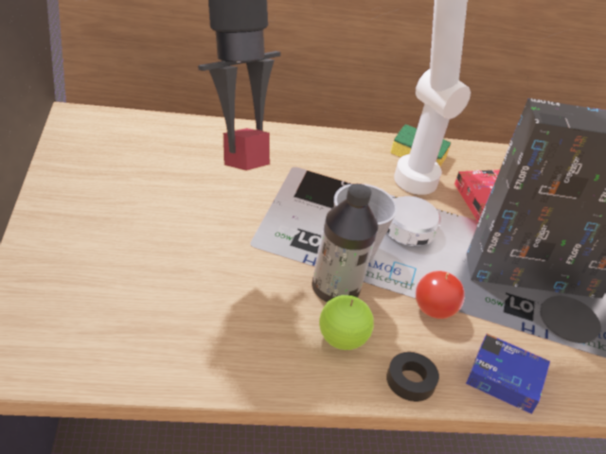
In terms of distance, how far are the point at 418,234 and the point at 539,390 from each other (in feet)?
0.966

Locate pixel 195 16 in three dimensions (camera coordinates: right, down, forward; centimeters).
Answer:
(-20.0, -39.2, 137.8)

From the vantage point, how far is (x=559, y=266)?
106.1cm

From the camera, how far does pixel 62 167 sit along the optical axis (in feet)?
3.771

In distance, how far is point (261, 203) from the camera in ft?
3.784

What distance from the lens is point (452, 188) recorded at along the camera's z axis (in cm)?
125.6

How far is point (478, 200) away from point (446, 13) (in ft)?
1.053

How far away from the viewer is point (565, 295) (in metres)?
1.094

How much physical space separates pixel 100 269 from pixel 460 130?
2.885 feet

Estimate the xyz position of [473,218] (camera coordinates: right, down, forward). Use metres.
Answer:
(0.278, -0.015, 1.204)

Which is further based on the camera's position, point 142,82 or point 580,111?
point 142,82

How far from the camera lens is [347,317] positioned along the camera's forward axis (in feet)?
3.009

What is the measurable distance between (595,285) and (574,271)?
0.044 m

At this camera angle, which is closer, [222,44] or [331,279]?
[222,44]

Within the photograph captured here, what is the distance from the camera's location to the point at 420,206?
114.6cm

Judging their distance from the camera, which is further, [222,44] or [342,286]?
[342,286]

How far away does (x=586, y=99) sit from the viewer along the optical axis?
1.543 meters

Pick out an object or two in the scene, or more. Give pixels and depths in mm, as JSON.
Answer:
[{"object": "bottle", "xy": [346, 246], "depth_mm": 942}, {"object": "box", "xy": [508, 373], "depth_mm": 931}]
